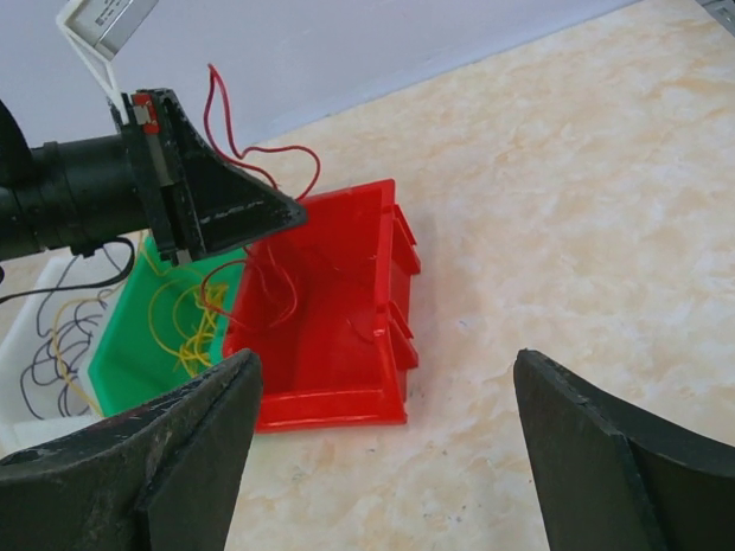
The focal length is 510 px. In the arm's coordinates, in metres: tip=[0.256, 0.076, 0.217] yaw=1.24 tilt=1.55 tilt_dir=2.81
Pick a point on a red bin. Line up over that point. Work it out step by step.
Red bin: pixel (338, 354)
Going straight down, the gripper lands at: (512, 533)
Gap right in the image ≈ -0.120 m
Gap up in the image ≈ 0.143 m
Image right, in the arm's axes = (cos(yaw), sin(yaw)) = (cos(1.24), sin(1.24)) = (0.325, 0.946)
Image up, in the arm's axes = (-sin(yaw), cos(yaw)) = (-0.946, 0.325)
Move = gap right × image right + gap up × image up = -0.120 × (0.325, 0.946) + 0.143 × (-0.946, 0.325) = (-0.174, -0.067) m
New position = tip + move = (0.256, 0.076) + (-0.174, -0.067) = (0.082, 0.009) m
Length of the move = √((-0.174)² + (-0.067)²) = 0.186 m
Already lined up (within 0.02 m)? 0.186 ≥ 0.02, so no
